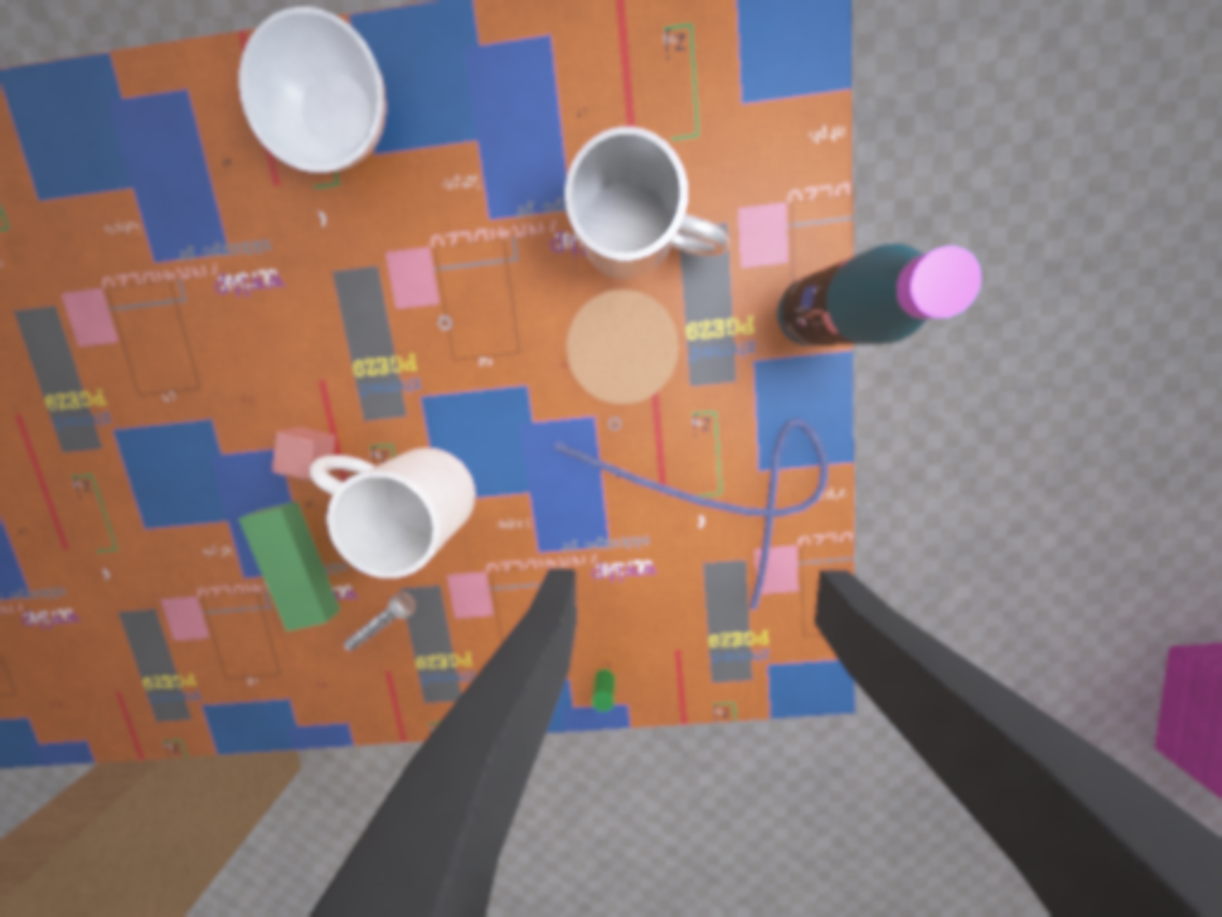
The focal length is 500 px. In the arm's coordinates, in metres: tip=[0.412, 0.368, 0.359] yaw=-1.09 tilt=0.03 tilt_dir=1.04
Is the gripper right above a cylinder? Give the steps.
Cylinder: pixel (605, 691)
Spot straight below the gripper: (654, 441)
Error right in the image ≈ -0.043 m
Error up in the image ≈ -0.217 m
Image right, in the arm's axes = (cos(yaw), sin(yaw)) = (cos(-1.09), sin(-1.09)) = (0.462, -0.887)
Image up, in the arm's axes = (-sin(yaw), cos(yaw)) = (0.887, 0.462)
Move = error right × image right + error up × image up = -0.043 × (0.462, -0.887) + (-0.217) × (0.887, 0.462) = (-0.212, -0.062) m
Goal = tip + move = (0.412, 0.368) + (-0.212, -0.062) = (0.200, 0.306) m
Length of the move = √((-0.212)² + (-0.062)²) = 0.221 m
Lined up (within 0.02 m)? 0.221 ≥ 0.02, so no
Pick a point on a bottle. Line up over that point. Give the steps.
Bottle: pixel (877, 297)
Spot straight below the gripper: (654, 441)
Error right in the image ≈ 0.105 m
Error up in the image ≈ 0.101 m
Image right, in the arm's axes = (cos(yaw), sin(yaw)) = (cos(-1.09), sin(-1.09)) = (0.462, -0.887)
Image up, in the arm's axes = (-sin(yaw), cos(yaw)) = (0.887, 0.462)
Move = error right × image right + error up × image up = 0.105 × (0.462, -0.887) + 0.101 × (0.887, 0.462) = (0.138, -0.046) m
Goal = tip + move = (0.412, 0.368) + (0.138, -0.046) = (0.550, 0.322) m
Length of the move = √(0.138² + (-0.046)²) = 0.145 m
Lined up before the move (within 0.02 m)? 0.145 ≥ 0.02, so no
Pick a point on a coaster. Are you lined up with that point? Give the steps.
Coaster: pixel (621, 347)
Spot straight below the gripper: (654, 441)
Error right in the image ≈ -0.027 m
Error up in the image ≈ 0.077 m
Image right, in the arm's axes = (cos(yaw), sin(yaw)) = (cos(-1.09), sin(-1.09)) = (0.462, -0.887)
Image up, in the arm's axes = (-sin(yaw), cos(yaw)) = (0.887, 0.462)
Move = error right × image right + error up × image up = -0.027 × (0.462, -0.887) + 0.077 × (0.887, 0.462) = (0.056, 0.060) m
Goal = tip + move = (0.412, 0.368) + (0.056, 0.060) = (0.468, 0.428) m
Length of the move = √(0.056² + 0.060²) = 0.082 m
Lined up (within 0.02 m)? 0.082 ≥ 0.02, so no
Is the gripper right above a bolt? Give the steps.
Bolt: pixel (383, 619)
Spot straight below the gripper: (654, 441)
Error right in the image ≈ -0.242 m
Error up in the image ≈ -0.158 m
Image right, in the arm's axes = (cos(yaw), sin(yaw)) = (cos(-1.09), sin(-1.09)) = (0.462, -0.887)
Image up, in the arm's axes = (-sin(yaw), cos(yaw)) = (0.887, 0.462)
Move = error right × image right + error up × image up = -0.242 × (0.462, -0.887) + (-0.158) × (0.887, 0.462) = (-0.252, 0.142) m
Goal = tip + move = (0.412, 0.368) + (-0.252, 0.142) = (0.160, 0.510) m
Length of the move = √((-0.252)² + 0.142²) = 0.289 m
Lined up (within 0.02 m)? 0.289 ≥ 0.02, so no
